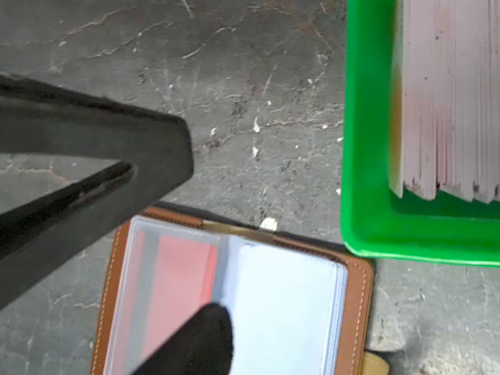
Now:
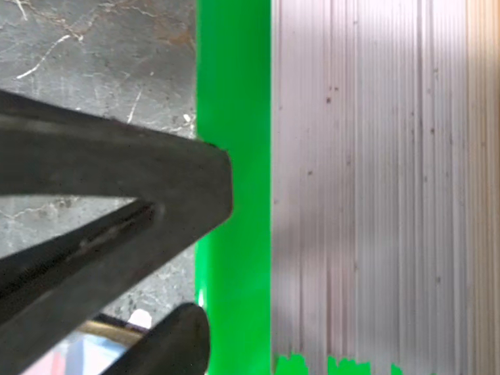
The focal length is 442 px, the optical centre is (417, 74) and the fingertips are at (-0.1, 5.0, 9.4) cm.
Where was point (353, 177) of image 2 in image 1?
[451, 79]
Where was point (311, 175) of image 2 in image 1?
[426, 79]
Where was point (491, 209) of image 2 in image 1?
out of view
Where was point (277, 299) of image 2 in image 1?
[405, 151]
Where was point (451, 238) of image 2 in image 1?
out of view
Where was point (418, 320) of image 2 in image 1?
[489, 155]
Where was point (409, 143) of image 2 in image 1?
[483, 59]
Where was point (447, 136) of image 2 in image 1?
out of view
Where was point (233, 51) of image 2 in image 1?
[369, 21]
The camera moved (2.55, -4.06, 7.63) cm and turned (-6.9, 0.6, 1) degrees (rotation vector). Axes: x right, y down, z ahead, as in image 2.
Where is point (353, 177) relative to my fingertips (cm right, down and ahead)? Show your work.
In image 1: (451, 79)
Lens distortion: small
Without the rotation = (451, 79) rotated by (6.9, -0.6, -1) degrees = (446, 25)
Shift in y = 25 - 177 = -152 px
Pixels from centre = 25 - 74 = -49 px
Depth = (focal length * move down - pixels from centre * move ahead) / shift = (442 * (-4.06) - (-49) * 7.63) / (-152) = (-1794.52 - (-373.87)) / (-152) = -1420.65 / (-152) = 9.3 cm
Right of the camera ≈ -1.4 cm
Down from the camera ≈ 2.0 cm
From the fingertips = (right, down, depth) - fingertips = (-1.4, 2.0, 9.3) - (-0.1, 5.0, 9.4) = (-1.3, -3.0, -0.1) cm
Between the fingers? no
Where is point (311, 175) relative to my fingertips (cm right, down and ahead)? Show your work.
In image 1: (426, 79)
Lens distortion: small
Without the rotation = (426, 79) rotated by (6.9, -0.6, -1) degrees = (421, 25)
Shift in y = 25 - 175 = -150 px
Pixels from centre = 25 - 74 = -49 px
Depth = (focal length * move down - pixels from centre * move ahead) / shift = (442 * (-4.06) - (-49) * 7.63) / (-150) = (-1794.52 - (-373.87)) / (-150) = -1420.65 / (-150) = 9.5 cm
Right of the camera ≈ -2.3 cm
Down from the camera ≈ 2.0 cm
From the fingertips = (right, down, depth) - fingertips = (-2.3, 2.0, 9.5) - (-0.1, 5.0, 9.4) = (-2.2, -3.0, 0.1) cm
Between the fingers? no
